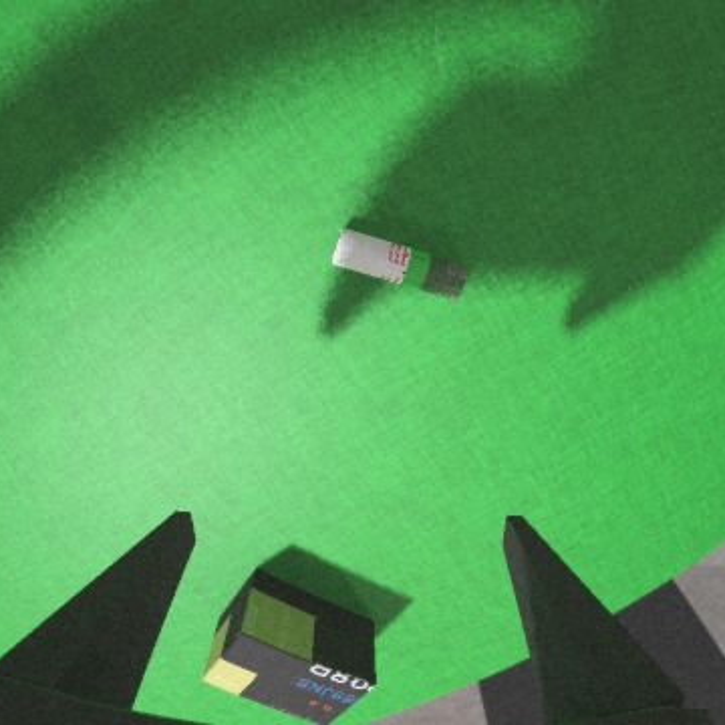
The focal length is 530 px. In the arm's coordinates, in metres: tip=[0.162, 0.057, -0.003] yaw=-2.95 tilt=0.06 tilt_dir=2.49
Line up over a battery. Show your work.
Battery: pixel (399, 264)
Spot straight below the gripper: (349, 409)
Gap right in the picture ≈ 0.019 m
Gap up in the picture ≈ 0.063 m
Picture right, in the arm's axes = (cos(yaw), sin(yaw)) = (cos(-2.95), sin(-2.95)) = (-0.982, -0.190)
Picture up, in the arm's axes = (-sin(yaw), cos(yaw)) = (0.190, -0.982)
Move = gap right × picture right + gap up × picture up = 0.019 × (-0.982, -0.190) + 0.063 × (0.190, -0.982) = (-0.007, -0.065) m
Goal = tip + move = (0.162, 0.057) + (-0.007, -0.065) = (0.155, -0.008) m
Length of the move = √((-0.007)² + (-0.065)²) = 0.065 m
Lined up already (within 0.02 m)? 0.065 ≥ 0.02, so no
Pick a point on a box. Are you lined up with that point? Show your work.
Box: pixel (293, 651)
Spot straight below the gripper: (349, 409)
Gap right in the picture ≈ -0.029 m
Gap up in the picture ≈ -0.103 m
Picture right, in the arm's axes = (cos(yaw), sin(yaw)) = (cos(-2.95), sin(-2.95)) = (-0.982, -0.190)
Picture up, in the arm's axes = (-sin(yaw), cos(yaw)) = (0.190, -0.982)
Move = gap right × picture right + gap up × picture up = -0.029 × (-0.982, -0.190) + (-0.103) × (0.190, -0.982) = (0.009, 0.107) m
Goal = tip + move = (0.162, 0.057) + (0.009, 0.107) = (0.171, 0.164) m
Length of the move = √(0.009² + 0.107²) = 0.107 m
Lined up (within 0.02 m)? 0.107 ≥ 0.02, so no
